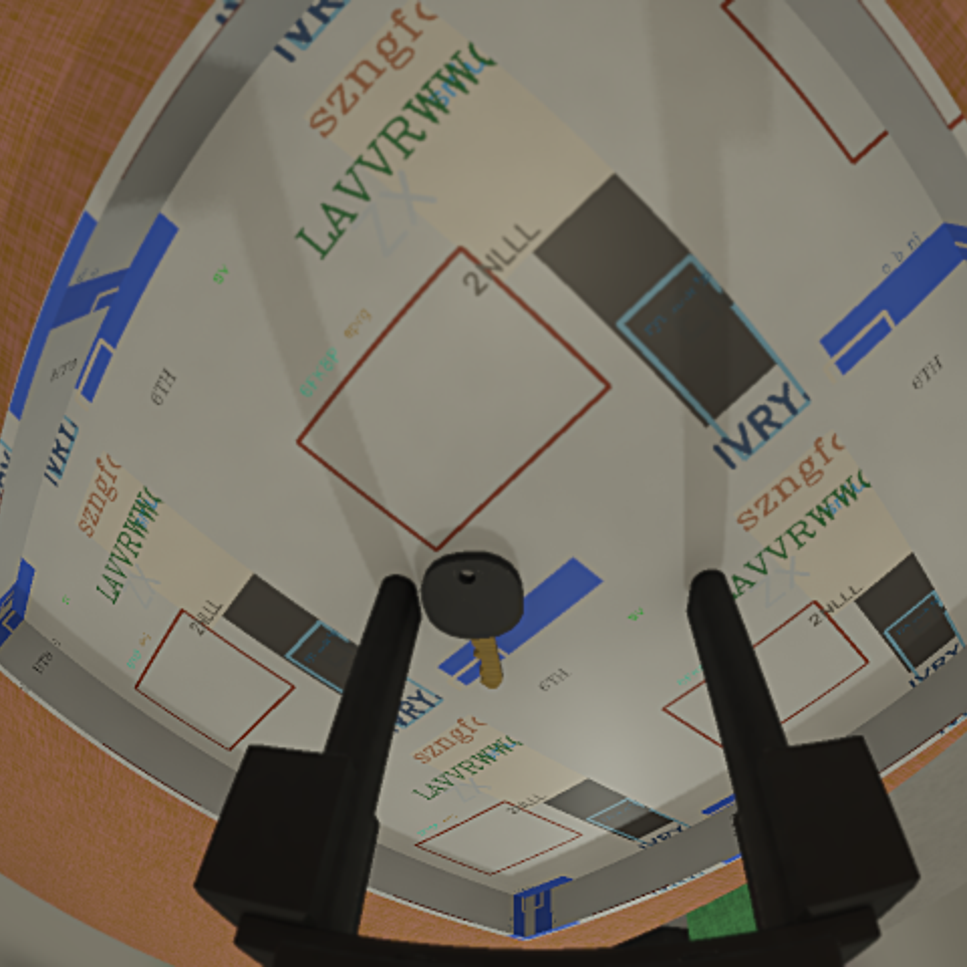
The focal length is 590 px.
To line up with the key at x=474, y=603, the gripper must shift left.
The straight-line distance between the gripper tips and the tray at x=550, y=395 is 5 cm.
